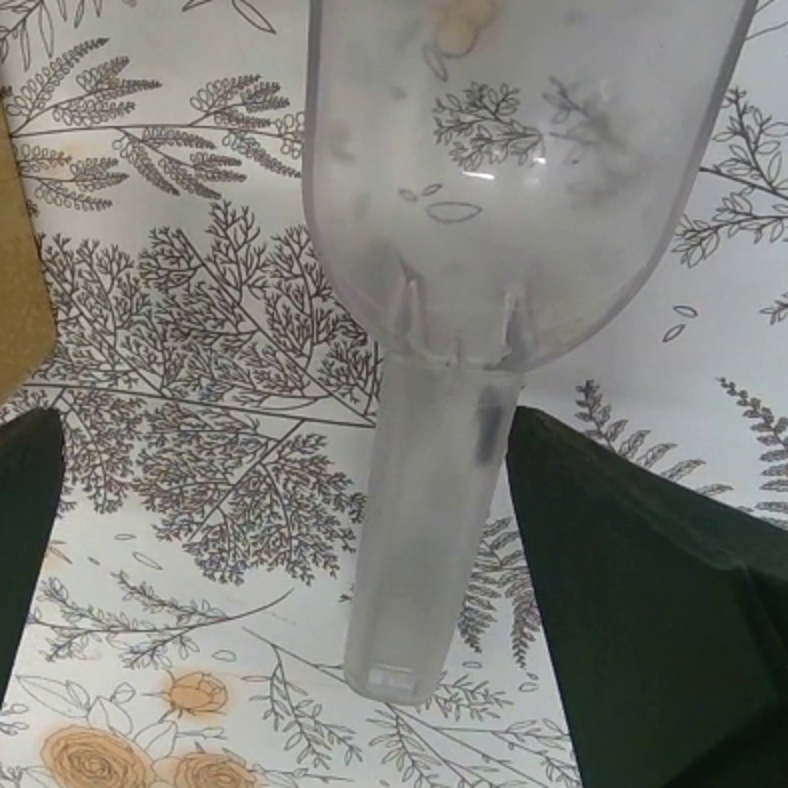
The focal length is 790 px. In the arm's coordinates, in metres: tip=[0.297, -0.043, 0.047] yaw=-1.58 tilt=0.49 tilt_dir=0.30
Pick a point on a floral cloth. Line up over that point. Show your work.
Floral cloth: at (209, 379)
Spot straight below the gripper: (313, 345)
Error right in the image: about -0.026 m
Error up in the image: about -0.011 m
Image right, in the arm's axes = (cos(yaw), sin(yaw)) = (cos(-1.58), sin(-1.58)) = (-0.009, -1.000)
Image up, in the arm's axes = (-sin(yaw), cos(yaw)) = (1.000, -0.009)
Move = error right * image right + error up * image up = -0.026 * (-0.009, -1.000) + (-0.011) * (1.000, -0.009) = (-0.011, 0.026) m
New position = tip + move = (0.297, -0.043) + (-0.011, 0.026) = (0.286, -0.017) m
Distance to move = sqrt((-0.011)^2 + 0.026^2) = 0.028 m
Lined up before the move (within 0.02 m)? 0.028 >= 0.02, so no
